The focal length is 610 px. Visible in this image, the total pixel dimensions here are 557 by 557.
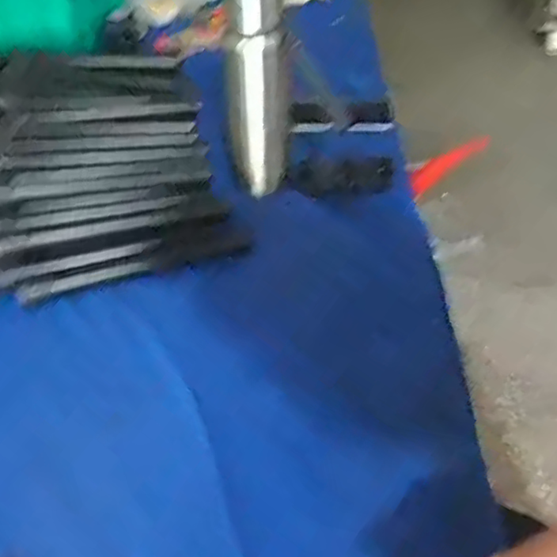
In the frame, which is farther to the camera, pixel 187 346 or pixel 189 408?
pixel 187 346

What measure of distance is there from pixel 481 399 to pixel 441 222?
650mm

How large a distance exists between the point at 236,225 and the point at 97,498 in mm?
334

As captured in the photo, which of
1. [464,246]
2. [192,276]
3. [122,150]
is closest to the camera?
[192,276]

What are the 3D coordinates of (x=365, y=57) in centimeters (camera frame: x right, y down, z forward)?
(17.6, -45.8, 130.4)

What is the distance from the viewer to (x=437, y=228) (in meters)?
1.961

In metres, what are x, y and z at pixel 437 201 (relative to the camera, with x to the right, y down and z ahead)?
(0.474, -0.231, 1.899)

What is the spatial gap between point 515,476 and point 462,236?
0.875 meters

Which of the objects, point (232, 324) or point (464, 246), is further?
point (464, 246)

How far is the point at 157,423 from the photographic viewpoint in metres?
0.512

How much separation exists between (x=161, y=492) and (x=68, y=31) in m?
0.810

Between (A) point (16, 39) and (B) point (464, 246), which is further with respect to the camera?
(B) point (464, 246)

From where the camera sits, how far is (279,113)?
0.716m

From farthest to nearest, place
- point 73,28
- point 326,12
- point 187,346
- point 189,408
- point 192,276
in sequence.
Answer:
1. point 326,12
2. point 73,28
3. point 192,276
4. point 187,346
5. point 189,408

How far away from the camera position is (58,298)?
0.614m

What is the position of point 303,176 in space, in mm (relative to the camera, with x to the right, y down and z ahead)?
(29, -125, 757)

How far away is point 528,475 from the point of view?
4.101ft

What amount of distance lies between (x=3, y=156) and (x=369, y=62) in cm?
83.4

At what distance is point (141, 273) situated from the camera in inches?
25.40

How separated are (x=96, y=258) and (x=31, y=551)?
0.308 meters

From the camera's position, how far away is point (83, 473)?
0.478 meters

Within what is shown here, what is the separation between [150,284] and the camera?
2.092 ft

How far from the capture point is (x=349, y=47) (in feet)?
4.283
